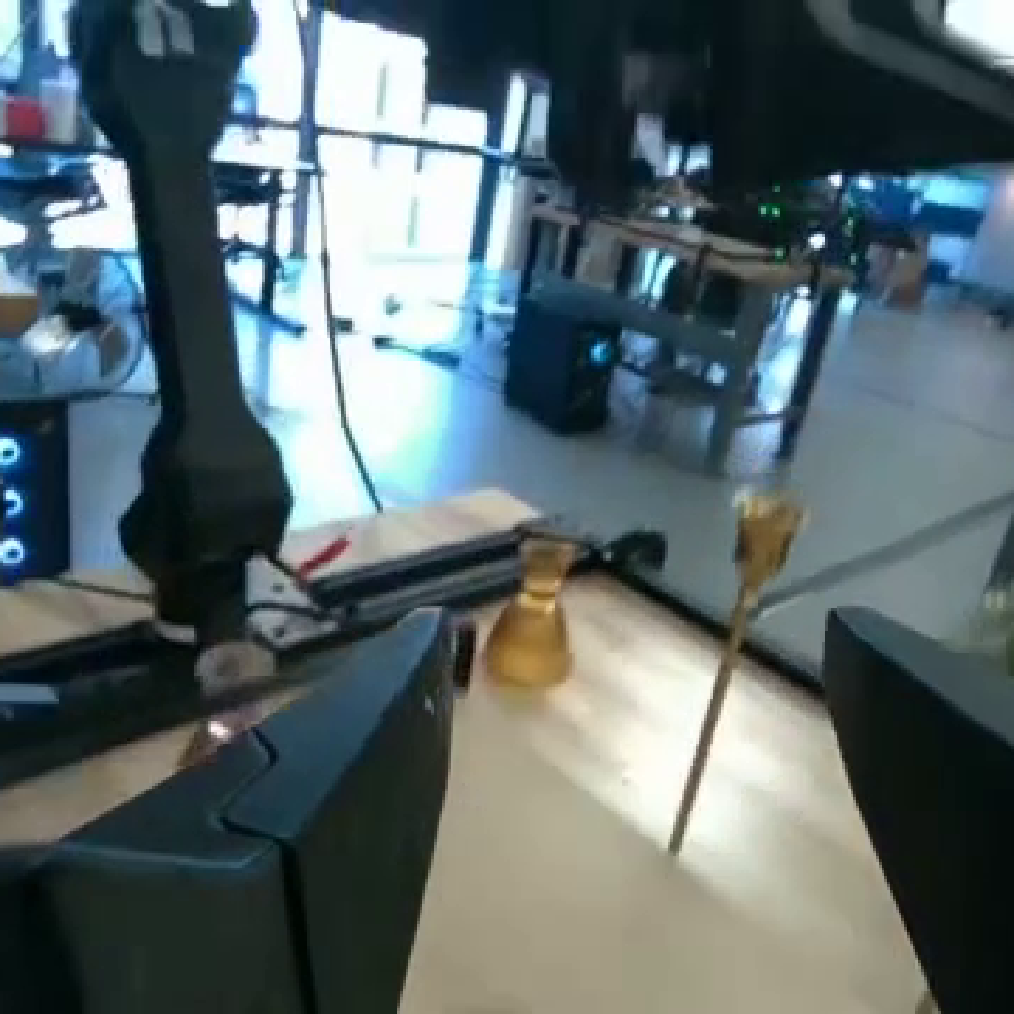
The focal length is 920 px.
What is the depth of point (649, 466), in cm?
350.6
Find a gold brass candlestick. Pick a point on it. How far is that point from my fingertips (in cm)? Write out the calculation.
Where the fingertips would meet: at (660, 656), depth ≈ 10.9 cm
Gold brass candlestick: at (530, 643), depth ≈ 66.3 cm
Forward = object depth - fingertip depth = 66.3 - 10.9 = 55.4 cm
Right of the fingertips ≈ -4.0 cm
Down from the fingertips ≈ 8.5 cm
Straight-line distance = √(forward² + right² + down²) = √(55.4² + (-4.0)² + 8.5²) = 56.2 cm
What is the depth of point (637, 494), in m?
3.231
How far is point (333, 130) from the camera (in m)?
4.519
